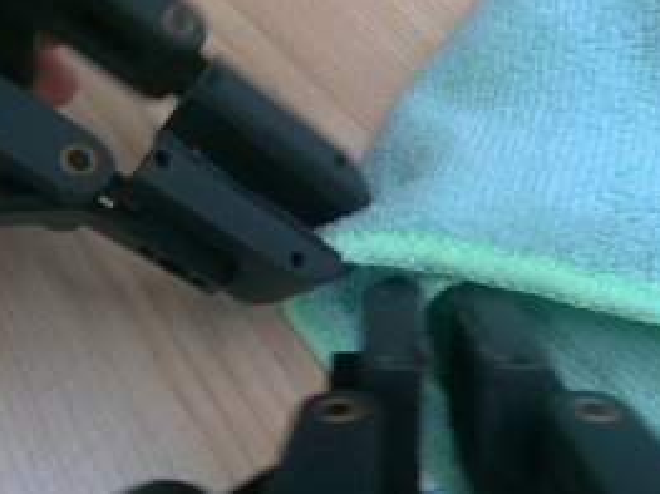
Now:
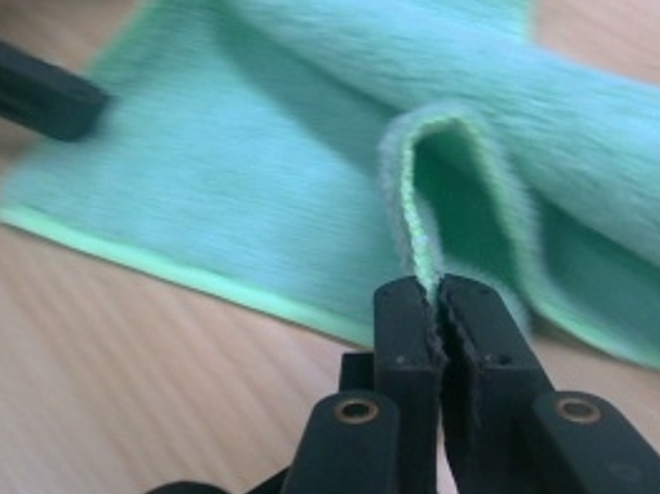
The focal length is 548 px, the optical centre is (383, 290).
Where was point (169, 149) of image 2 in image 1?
hidden
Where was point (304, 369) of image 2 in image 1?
out of view
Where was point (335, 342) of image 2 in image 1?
hidden
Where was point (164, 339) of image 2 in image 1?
hidden
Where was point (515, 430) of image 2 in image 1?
on the gripper
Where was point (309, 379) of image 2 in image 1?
out of view
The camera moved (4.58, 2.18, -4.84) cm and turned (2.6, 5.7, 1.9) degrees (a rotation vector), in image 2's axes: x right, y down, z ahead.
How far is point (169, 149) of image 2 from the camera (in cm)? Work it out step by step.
Match in image 1: hidden, so can't triangulate
Depth by eye ≈ 18.9 cm
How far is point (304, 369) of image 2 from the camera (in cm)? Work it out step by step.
Match in image 1: out of view, so can't triangulate
Depth by eye ≈ 15.2 cm
